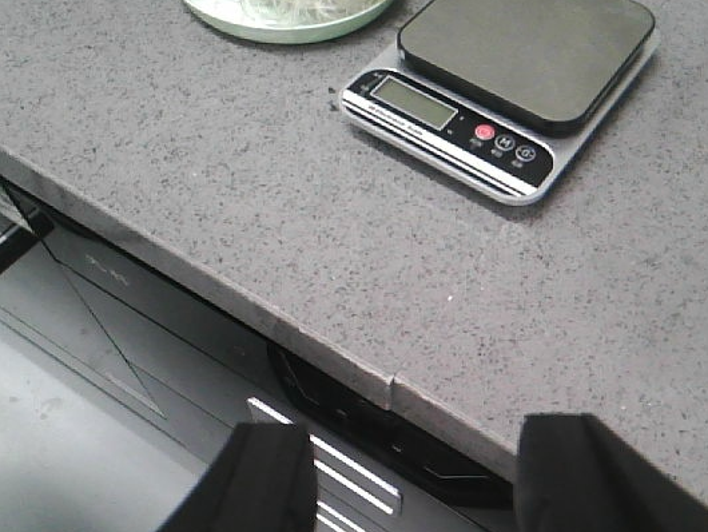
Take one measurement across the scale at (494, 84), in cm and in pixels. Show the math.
True size ≈ 14.2 cm
Edge pixels: (425, 7), (590, 135)
Size in pixels = √((590 − 425)² + (135 − 7)²) = 209 px
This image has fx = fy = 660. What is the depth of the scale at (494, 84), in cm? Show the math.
Depth = focal length × true size ÷ size in pixels = 660 × 14.2 ÷ 209 = 44.8 cm
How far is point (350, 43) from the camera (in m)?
0.479
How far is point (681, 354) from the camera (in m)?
0.353
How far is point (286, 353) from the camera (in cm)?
38.7
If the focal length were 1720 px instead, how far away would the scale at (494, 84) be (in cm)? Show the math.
Depth = focal length × true size ÷ size in pixels = 1720 × 14.2 ÷ 209 = 116.9 cm
